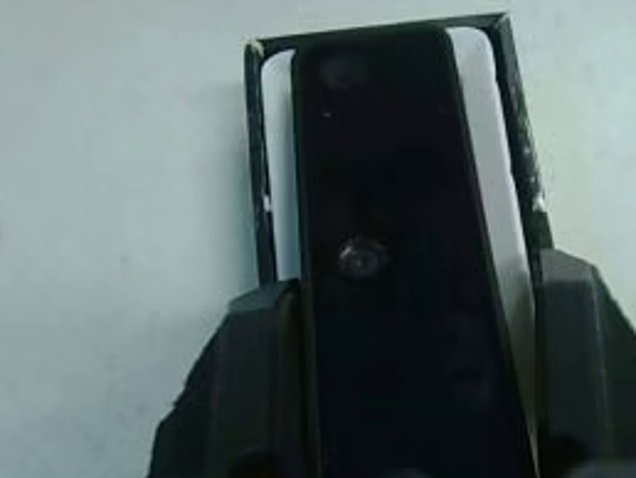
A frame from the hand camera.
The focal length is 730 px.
(1) Tell me if pixel [366, 255] is farther away than pixel [479, 3].
Solution: no
(2) If you measured from the camera, how much farther would pixel [168, 139] be than pixel [324, 75], in centimeters?
Solution: 2.8 cm
(3) Depth estimate for pixel [134, 395], please. (Unit: centimeters)
Solution: 14.2 cm
(4) Distance between pixel [324, 75] and pixel [366, 255] please
(Unit: centimeters)
Solution: 3.5 cm
(5) I need to know: is pixel [161, 210] over 30 cm from the camera?
Solution: no
